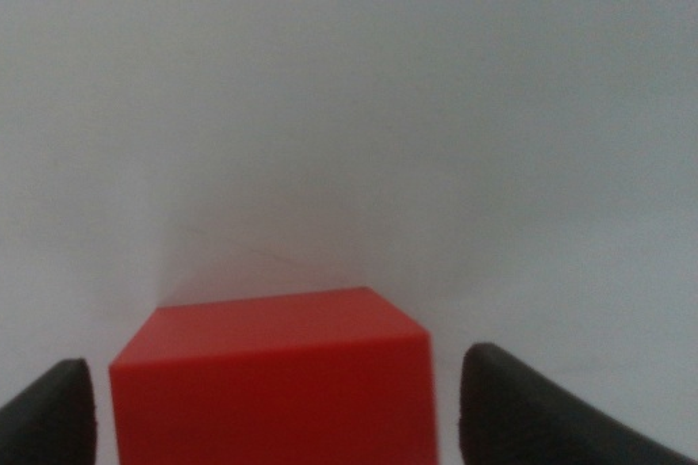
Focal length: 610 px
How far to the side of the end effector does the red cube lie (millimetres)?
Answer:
My estimate is 4 millimeters left.
